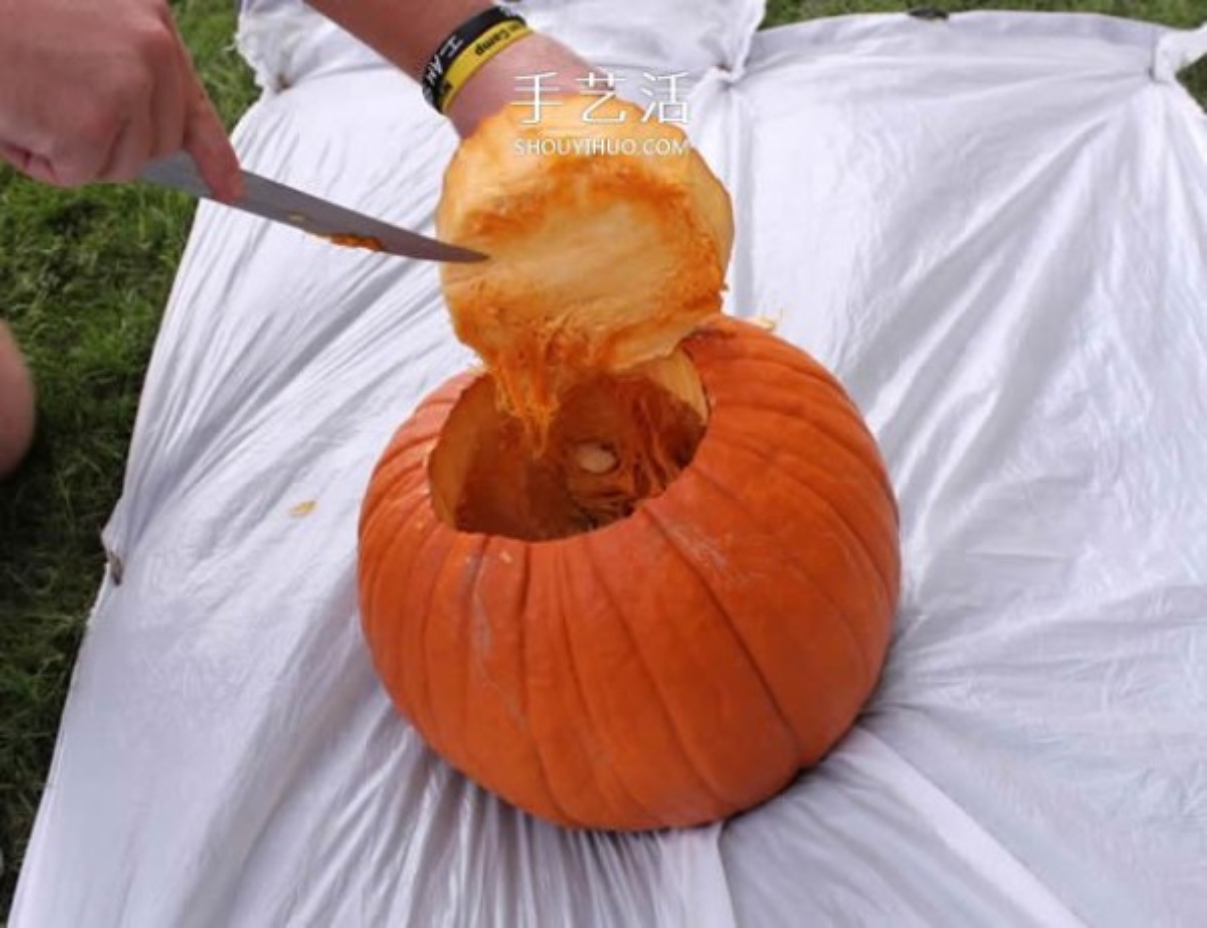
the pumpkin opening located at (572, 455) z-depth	109.6 centimetres
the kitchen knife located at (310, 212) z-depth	103.2 centimetres
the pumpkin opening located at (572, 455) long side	15.0 centimetres
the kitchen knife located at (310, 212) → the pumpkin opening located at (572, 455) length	18.9 centimetres
